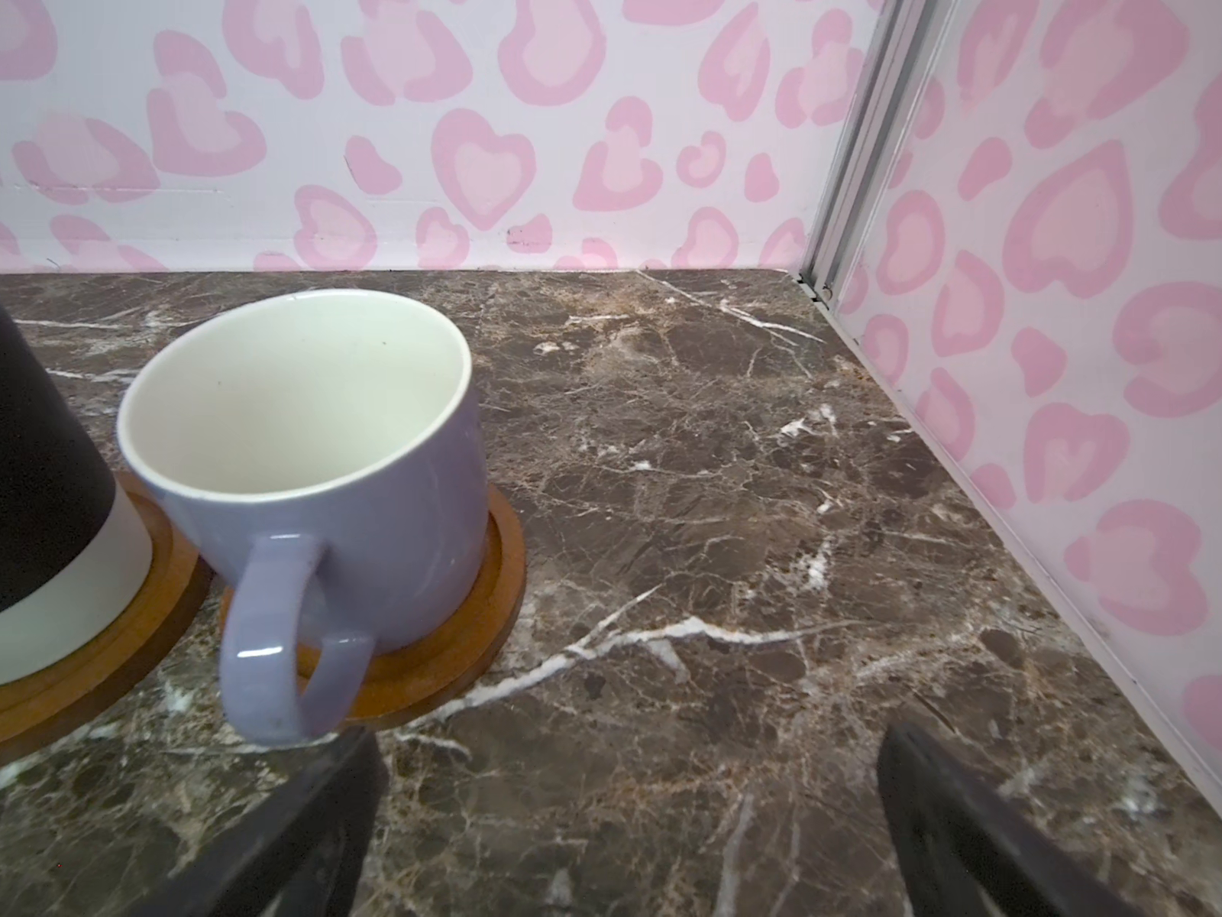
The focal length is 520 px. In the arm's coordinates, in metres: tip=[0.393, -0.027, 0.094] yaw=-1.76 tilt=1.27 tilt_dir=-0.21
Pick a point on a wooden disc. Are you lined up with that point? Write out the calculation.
Wooden disc: at (454, 636)
Going straight down, the gripper lands at: (603, 861)
Offset right in the picture ≈ -0.055 m
Offset up in the picture ≈ 0.061 m
Picture right, in the arm's axes = (cos(yaw), sin(yaw)) = (cos(-1.76), sin(-1.76)) = (-0.188, -0.982)
Picture up, in the arm's axes = (-sin(yaw), cos(yaw)) = (0.982, -0.188)
Move = offset right * picture right + offset up * picture up = -0.055 * (-0.188, -0.982) + 0.061 * (0.982, -0.188) = (0.070, 0.043) m
New position = tip + move = (0.393, -0.027) + (0.070, 0.043) = (0.463, 0.016) m
Distance to move = sqrt(0.070^2 + 0.043^2) = 0.082 m
Lined up (within 0.02 m)? 0.082 >= 0.02, so no
